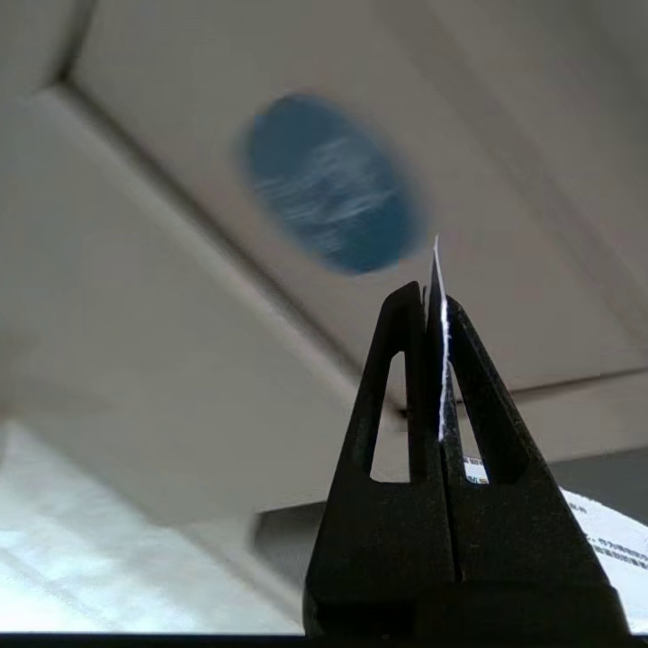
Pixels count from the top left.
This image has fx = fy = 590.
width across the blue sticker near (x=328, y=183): 9.8 centimetres
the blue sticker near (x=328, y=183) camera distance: 28.8 centimetres
